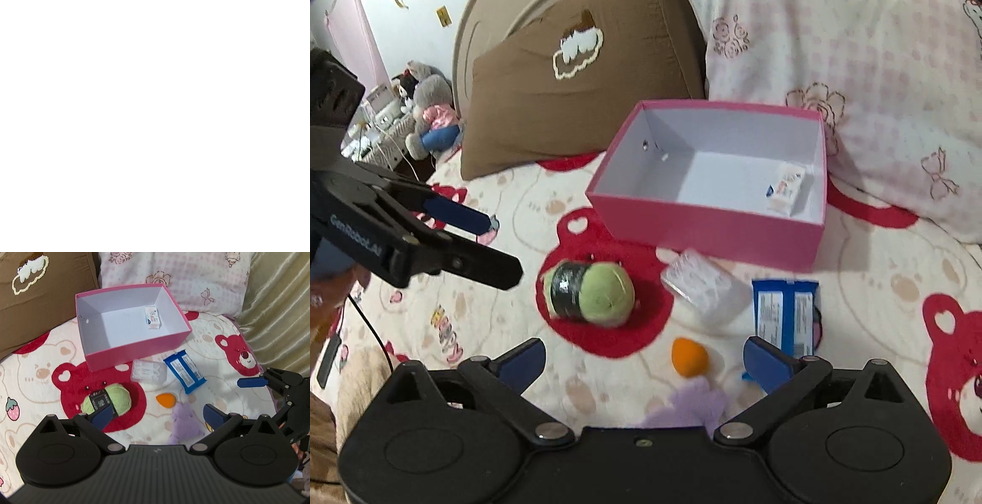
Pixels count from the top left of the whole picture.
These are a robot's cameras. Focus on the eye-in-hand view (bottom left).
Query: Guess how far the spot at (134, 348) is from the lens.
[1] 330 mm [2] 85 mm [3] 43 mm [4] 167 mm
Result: [1] 330 mm
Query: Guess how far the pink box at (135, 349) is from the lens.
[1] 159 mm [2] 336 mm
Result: [2] 336 mm
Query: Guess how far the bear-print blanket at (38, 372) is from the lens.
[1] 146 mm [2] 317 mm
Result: [2] 317 mm
